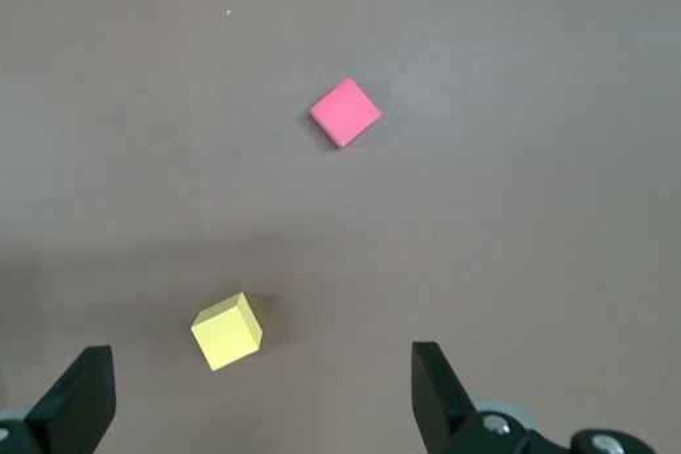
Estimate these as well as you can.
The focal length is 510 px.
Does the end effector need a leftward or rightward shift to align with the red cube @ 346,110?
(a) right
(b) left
(a)
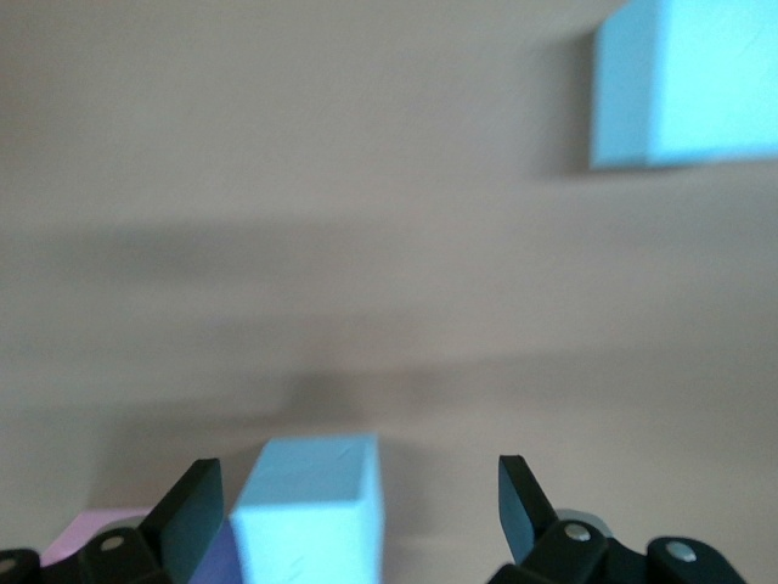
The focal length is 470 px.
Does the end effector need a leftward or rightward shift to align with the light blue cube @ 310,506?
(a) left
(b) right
(a)
